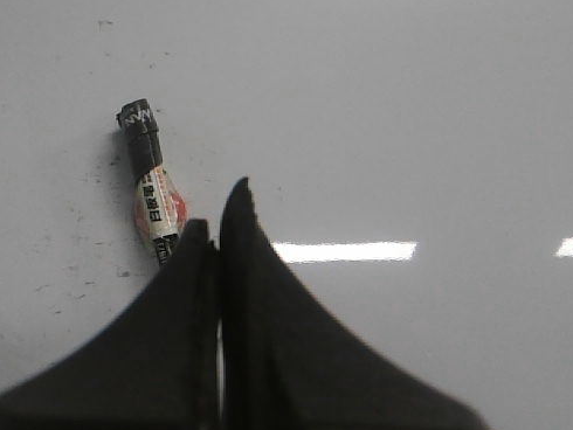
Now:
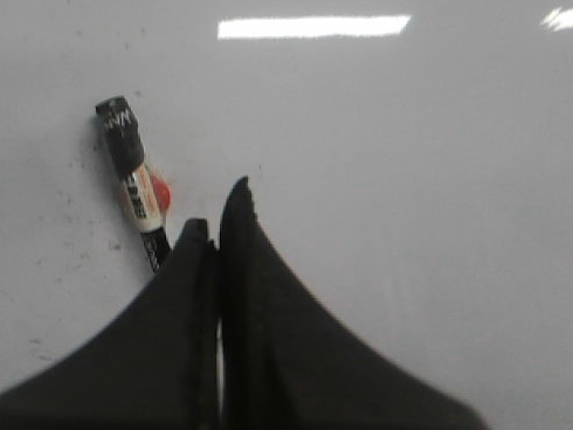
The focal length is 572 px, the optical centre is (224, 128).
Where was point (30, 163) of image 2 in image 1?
[46, 175]
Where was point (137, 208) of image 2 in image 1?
[152, 210]
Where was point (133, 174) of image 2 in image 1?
[151, 173]
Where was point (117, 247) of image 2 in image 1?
[127, 271]
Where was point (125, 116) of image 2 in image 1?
[146, 114]
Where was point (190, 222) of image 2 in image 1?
on the gripper
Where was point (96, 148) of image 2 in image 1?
[113, 164]
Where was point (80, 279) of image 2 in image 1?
[82, 310]
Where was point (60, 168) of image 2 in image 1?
[75, 182]
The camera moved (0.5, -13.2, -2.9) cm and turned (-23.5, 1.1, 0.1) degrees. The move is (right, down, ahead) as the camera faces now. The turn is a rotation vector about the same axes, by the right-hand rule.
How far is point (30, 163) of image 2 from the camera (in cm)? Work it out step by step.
Same point in image 1: (46, 175)
Lens distortion: small
Without the rotation = (46, 175) rotated by (23.5, -1.1, -0.1) degrees = (24, -67)
Parallax in y = -67 - 163 = -230 px
Pixels from centre = -67 - 128 = -195 px
Depth = (focal length * move down - pixels from centre * move ahead) / parallax = (572 * (-13.2) - (-195) * (-2.9)) / (-230) = (-7550.4 - 565.5) / (-230) = -8115.9 / (-230) = 35.3 cm
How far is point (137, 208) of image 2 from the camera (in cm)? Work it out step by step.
Same point in image 1: (152, 210)
Lens distortion: small
Without the rotation = (152, 210) rotated by (23.5, -1.1, -0.1) degrees = (139, -29)
Parallax in y = -29 - 208 = -237 px
Pixels from centre = -29 - 128 = -157 px
Depth = (focal length * move down - pixels from centre * move ahead) / parallax = (572 * (-13.2) - (-157) * (-2.9)) / (-237) = (-7550.4 - 455.3) / (-237) = -8005.7 / (-237) = 33.8 cm
